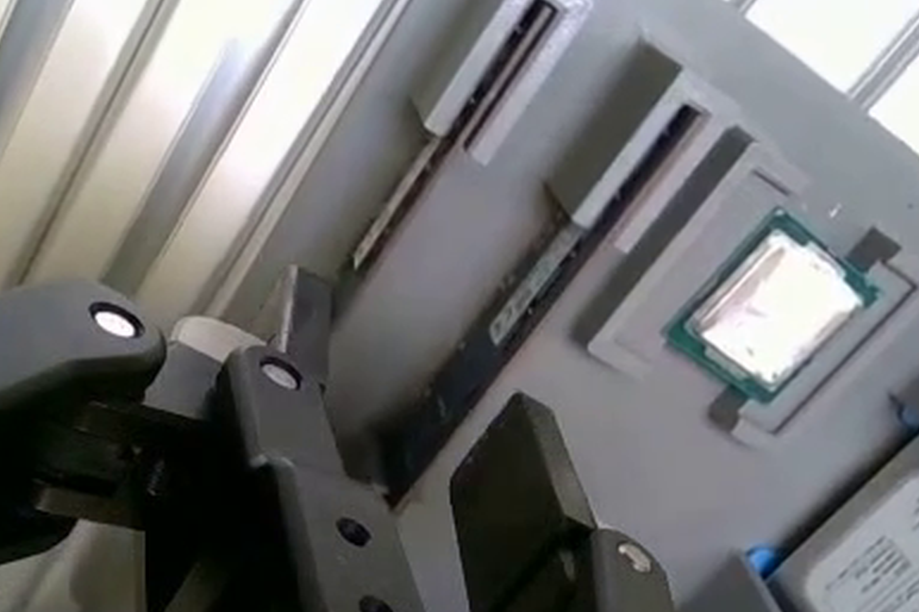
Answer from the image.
In reality, the processor chip near (784,296) is 0.037 m wide.
